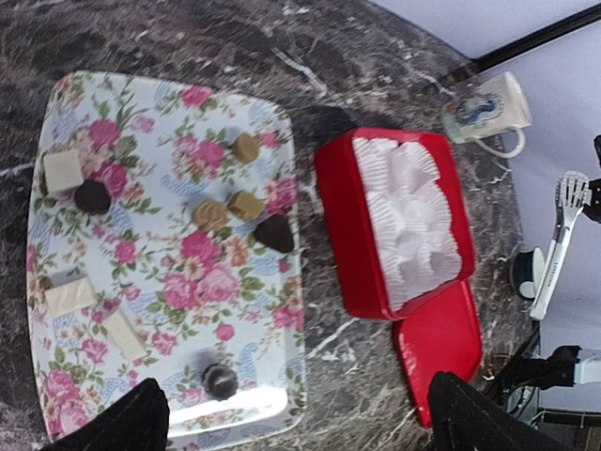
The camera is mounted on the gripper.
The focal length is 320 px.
With the camera's rightward direction counted as positive, is the sideways correction the gripper needs to line up with the round dark ball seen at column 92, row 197 negative or positive?
negative

Would lifting the round dark ball straight up in the picture leave it on the right side of the image?
no

